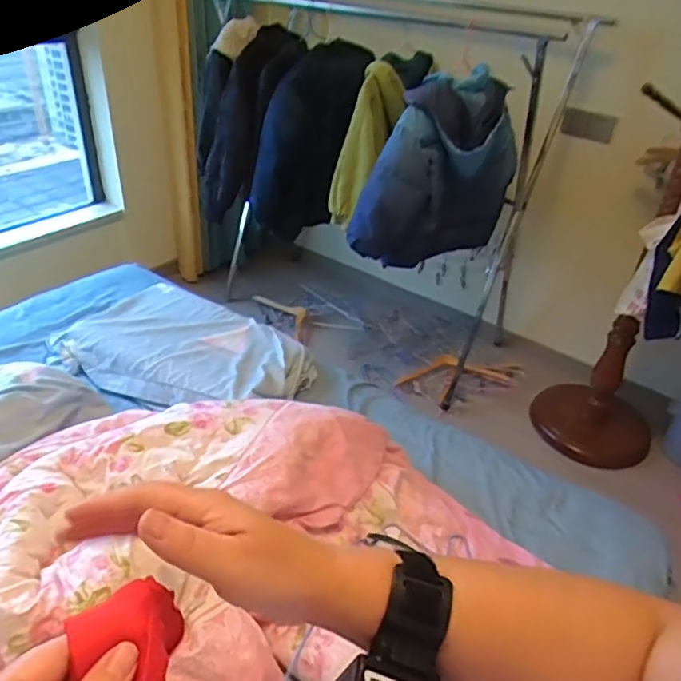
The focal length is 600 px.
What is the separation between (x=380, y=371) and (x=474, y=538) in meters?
1.279

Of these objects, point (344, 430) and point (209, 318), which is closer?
point (344, 430)

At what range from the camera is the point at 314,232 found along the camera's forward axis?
2875mm

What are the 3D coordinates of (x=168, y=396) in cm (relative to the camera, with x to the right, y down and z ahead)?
(-39.3, 12.7, 137.3)

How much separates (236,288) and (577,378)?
147.4 cm

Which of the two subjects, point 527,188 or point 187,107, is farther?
point 187,107

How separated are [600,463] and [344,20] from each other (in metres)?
1.673

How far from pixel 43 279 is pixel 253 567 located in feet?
8.333

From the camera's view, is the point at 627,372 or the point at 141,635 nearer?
the point at 141,635

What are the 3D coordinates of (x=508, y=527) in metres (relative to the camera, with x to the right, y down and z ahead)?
(0.336, 0.374, 1.202)

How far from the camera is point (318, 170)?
81.95 inches

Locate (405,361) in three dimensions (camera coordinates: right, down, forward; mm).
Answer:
(259, 84, 2391)

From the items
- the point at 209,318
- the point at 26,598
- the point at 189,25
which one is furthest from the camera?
the point at 189,25

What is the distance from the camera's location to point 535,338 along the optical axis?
2.388m

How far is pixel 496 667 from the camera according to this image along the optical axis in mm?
332

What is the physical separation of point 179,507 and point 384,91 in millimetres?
1526

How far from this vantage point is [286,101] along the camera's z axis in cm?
180.6

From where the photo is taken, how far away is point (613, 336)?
197.0 centimetres

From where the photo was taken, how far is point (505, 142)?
1710mm

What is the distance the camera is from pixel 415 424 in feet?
4.645

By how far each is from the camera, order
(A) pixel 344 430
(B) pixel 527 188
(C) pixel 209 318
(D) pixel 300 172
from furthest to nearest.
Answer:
1. (D) pixel 300 172
2. (B) pixel 527 188
3. (C) pixel 209 318
4. (A) pixel 344 430

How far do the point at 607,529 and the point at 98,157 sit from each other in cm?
229.1

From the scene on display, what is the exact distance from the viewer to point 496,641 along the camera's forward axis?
1.096 feet
